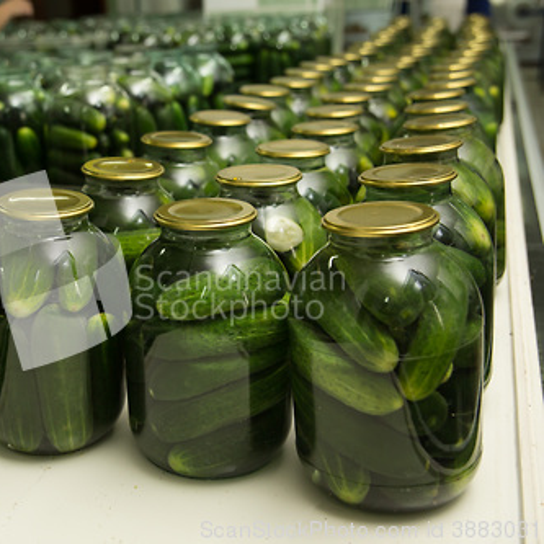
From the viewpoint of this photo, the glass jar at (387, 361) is 897 mm away.
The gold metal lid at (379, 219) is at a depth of 927 mm.
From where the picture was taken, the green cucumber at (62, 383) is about 1014 mm away.
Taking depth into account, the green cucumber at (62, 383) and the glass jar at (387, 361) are 280 mm apart.
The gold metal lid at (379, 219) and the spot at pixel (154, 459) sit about 282 mm from each other.
